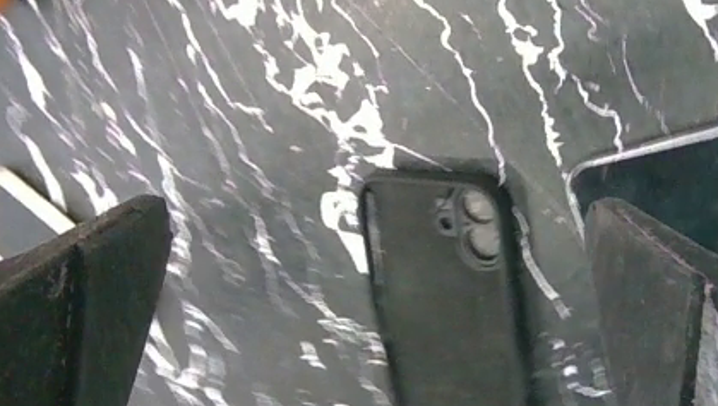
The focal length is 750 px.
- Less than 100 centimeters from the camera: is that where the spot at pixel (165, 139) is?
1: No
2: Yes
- 2
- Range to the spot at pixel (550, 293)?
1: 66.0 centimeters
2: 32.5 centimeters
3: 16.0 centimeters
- 2
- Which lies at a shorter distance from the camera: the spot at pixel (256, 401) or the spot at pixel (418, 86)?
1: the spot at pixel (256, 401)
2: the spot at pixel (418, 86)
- 2
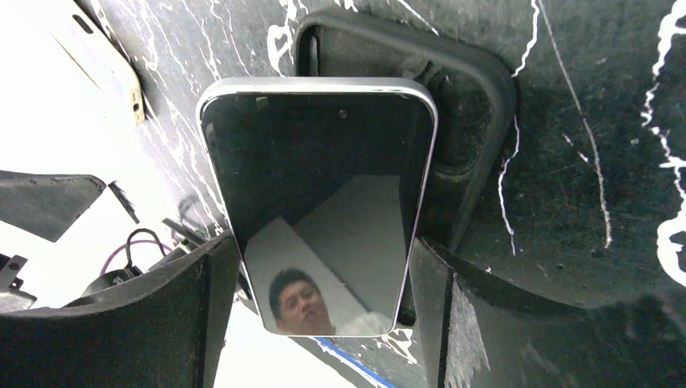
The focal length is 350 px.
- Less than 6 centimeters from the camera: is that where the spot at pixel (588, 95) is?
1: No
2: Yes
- 1
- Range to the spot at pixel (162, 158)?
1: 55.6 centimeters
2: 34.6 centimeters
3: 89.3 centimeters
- 2
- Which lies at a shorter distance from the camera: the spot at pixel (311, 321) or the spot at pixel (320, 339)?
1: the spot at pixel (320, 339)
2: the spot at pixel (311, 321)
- 2
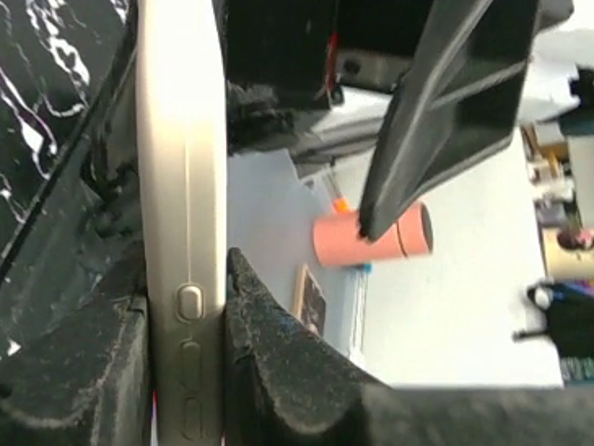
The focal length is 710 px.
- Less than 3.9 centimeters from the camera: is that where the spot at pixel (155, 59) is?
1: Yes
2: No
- 2
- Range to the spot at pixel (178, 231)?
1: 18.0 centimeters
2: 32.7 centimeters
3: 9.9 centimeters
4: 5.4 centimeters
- 3
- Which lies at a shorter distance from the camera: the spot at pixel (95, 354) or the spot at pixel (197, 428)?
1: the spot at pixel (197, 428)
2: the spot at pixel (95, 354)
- 2
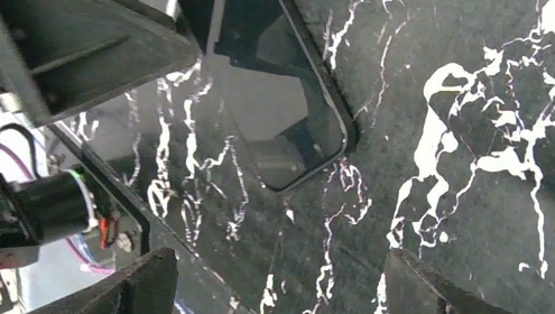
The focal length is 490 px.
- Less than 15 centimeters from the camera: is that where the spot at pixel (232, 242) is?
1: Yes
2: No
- 2
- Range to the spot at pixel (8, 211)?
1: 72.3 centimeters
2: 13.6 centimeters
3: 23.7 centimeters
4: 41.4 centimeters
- 4
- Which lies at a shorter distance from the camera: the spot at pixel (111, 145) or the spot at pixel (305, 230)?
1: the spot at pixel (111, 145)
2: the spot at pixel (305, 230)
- 2
